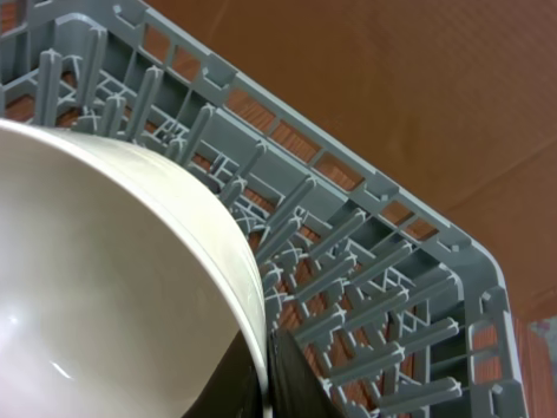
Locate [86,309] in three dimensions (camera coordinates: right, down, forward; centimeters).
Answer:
(-6.8, 3.6, 13.3)

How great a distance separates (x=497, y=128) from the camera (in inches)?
16.66

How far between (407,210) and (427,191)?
11.9 cm

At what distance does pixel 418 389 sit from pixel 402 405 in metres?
0.02

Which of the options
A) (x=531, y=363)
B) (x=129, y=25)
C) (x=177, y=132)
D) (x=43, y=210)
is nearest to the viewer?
(x=43, y=210)

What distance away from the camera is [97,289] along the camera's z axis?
13.3 centimetres

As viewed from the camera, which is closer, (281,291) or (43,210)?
(43,210)

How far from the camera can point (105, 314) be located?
134mm

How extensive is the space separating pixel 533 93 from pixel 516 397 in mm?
287

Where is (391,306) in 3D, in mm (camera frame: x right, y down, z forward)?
(95, 83, 328)

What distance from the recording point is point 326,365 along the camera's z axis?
313 mm

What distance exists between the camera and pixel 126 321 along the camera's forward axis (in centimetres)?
13.5

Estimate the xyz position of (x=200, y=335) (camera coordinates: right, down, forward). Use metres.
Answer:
(-0.026, 0.042, 0.126)

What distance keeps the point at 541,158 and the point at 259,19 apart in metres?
0.36

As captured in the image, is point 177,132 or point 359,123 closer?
point 177,132

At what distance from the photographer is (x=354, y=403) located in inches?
12.14

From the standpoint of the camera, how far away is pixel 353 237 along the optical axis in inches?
16.52

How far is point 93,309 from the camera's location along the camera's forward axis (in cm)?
13.4

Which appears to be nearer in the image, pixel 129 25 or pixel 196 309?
pixel 196 309

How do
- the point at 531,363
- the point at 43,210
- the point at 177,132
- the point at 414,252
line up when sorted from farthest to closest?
the point at 531,363
the point at 414,252
the point at 177,132
the point at 43,210

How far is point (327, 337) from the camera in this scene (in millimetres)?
323

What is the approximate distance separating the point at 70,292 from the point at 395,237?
1.119 feet

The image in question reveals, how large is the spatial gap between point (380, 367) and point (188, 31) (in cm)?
45.9
